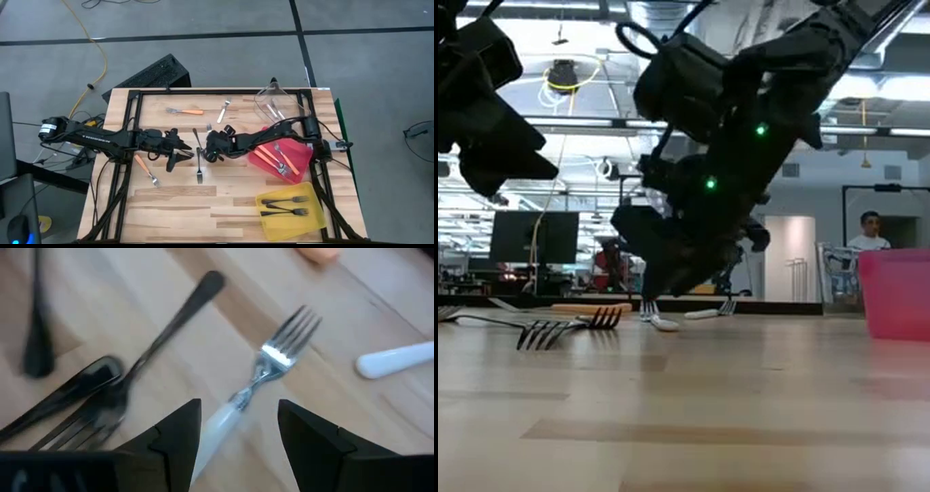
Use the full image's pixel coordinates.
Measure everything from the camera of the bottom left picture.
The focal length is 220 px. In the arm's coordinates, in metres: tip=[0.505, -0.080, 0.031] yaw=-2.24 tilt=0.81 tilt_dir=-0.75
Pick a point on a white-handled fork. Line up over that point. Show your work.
White-handled fork: pixel (261, 376)
Going straight down, the gripper lands at: (233, 421)
Offset right in the picture ≈ 0.021 m
Offset up in the picture ≈ 0.032 m
Picture right, in the arm's axes = (cos(yaw), sin(yaw)) = (cos(-2.24), sin(-2.24)) = (-0.620, -0.784)
Picture up, in the arm's axes = (-sin(yaw), cos(yaw)) = (0.784, -0.620)
Move = offset right * picture right + offset up * picture up = 0.021 * (-0.620, -0.784) + 0.032 * (0.784, -0.620) = (0.012, -0.036) m
Goal = tip + move = (0.505, -0.080) + (0.012, -0.036) = (0.517, -0.116) m
Distance to move = sqrt(0.012^2 + (-0.036)^2) = 0.038 m
Lined up to begin with (within 0.02 m)? 0.038 >= 0.02, so no
